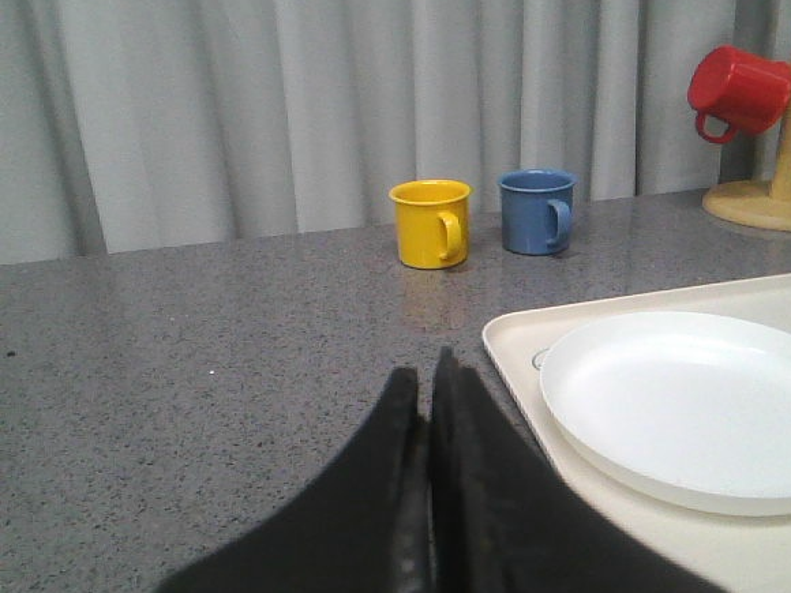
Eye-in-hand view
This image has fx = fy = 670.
- If pixels are streamed from the bottom row upward, does the red mug arrive before the wooden mug tree?
(A) yes
(B) no
- B
- Which direction, left or right, would a camera pan that heads toward the wooden mug tree?
(A) right
(B) left
- A
- If detections are sorted by top-left-origin y in ascending order, which comes first, the red mug or the wooden mug tree?
(A) the wooden mug tree
(B) the red mug
- B
